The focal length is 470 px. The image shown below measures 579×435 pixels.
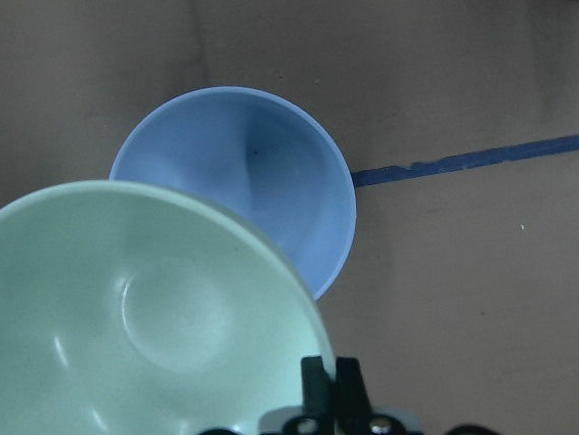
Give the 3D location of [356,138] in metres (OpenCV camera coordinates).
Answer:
(0.044, -0.051, 0.306)

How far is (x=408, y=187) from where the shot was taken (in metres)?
0.31

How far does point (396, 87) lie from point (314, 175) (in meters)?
0.08

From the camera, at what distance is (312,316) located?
0.15 meters

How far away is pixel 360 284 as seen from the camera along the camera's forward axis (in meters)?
0.33

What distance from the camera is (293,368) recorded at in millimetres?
183

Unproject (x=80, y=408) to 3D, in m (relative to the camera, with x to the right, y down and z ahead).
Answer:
(-0.082, 0.075, 0.188)

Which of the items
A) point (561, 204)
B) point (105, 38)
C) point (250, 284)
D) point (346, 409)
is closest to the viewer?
point (346, 409)

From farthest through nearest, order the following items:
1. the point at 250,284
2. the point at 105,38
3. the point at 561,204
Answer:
1. the point at 561,204
2. the point at 105,38
3. the point at 250,284

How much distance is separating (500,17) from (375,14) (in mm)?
79

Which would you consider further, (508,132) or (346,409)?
(508,132)

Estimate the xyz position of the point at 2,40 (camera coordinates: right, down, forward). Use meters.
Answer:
(-0.176, -0.109, 0.291)

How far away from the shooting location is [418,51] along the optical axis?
296 millimetres

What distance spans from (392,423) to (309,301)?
47 millimetres

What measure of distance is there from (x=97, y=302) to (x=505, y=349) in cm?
28.3

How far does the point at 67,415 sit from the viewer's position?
184 mm

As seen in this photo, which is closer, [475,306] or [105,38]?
[105,38]

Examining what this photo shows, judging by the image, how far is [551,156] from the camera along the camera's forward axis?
31.1 cm

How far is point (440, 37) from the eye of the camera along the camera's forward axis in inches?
11.58

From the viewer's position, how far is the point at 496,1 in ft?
0.95

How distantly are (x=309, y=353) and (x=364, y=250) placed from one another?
0.16m

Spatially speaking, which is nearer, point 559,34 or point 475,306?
point 559,34

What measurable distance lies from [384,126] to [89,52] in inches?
7.48
